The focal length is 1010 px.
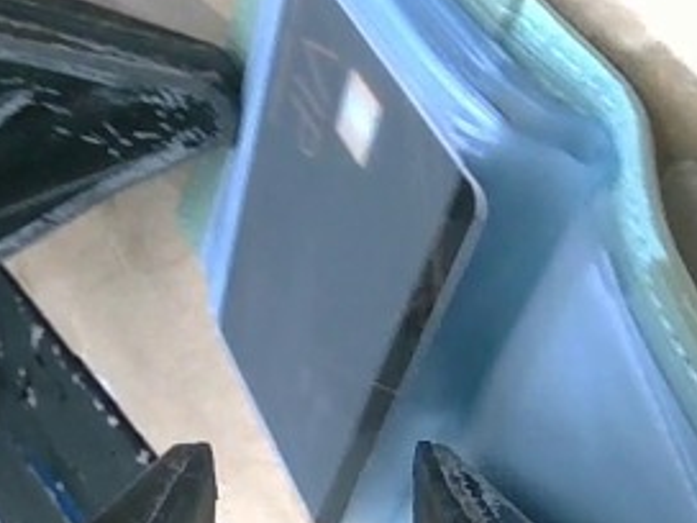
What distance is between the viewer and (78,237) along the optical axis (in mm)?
281

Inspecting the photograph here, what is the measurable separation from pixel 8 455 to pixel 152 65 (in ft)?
0.800

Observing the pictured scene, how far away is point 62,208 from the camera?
0.628 ft

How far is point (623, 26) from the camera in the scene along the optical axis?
0.125 meters

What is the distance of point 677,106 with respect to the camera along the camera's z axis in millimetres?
121

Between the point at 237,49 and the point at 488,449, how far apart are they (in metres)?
0.092

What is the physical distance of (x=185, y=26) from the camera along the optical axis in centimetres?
20.7

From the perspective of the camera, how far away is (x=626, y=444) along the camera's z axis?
11.9cm

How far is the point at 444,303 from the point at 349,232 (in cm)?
2.3

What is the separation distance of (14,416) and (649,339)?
0.298m

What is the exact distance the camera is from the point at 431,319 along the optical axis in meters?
0.136

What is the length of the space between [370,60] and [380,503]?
77 millimetres

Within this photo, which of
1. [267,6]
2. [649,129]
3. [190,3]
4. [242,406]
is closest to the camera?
[649,129]

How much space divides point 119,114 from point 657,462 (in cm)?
11.3

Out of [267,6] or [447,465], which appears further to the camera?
[267,6]

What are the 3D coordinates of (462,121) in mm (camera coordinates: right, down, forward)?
(14, -17, 123)

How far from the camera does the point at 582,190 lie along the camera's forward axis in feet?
0.399

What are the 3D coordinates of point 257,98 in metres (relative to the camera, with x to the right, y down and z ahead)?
(-0.015, -0.027, 0.169)

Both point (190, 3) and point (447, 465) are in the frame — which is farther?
point (190, 3)

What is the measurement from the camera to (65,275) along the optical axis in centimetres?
29.8

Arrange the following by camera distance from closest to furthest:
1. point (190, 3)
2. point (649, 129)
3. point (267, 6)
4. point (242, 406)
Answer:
point (649, 129) < point (267, 6) < point (190, 3) < point (242, 406)

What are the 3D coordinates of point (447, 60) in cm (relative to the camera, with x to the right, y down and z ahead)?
(1.2, -2.5, 12.8)

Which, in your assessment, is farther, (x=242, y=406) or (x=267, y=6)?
(x=242, y=406)
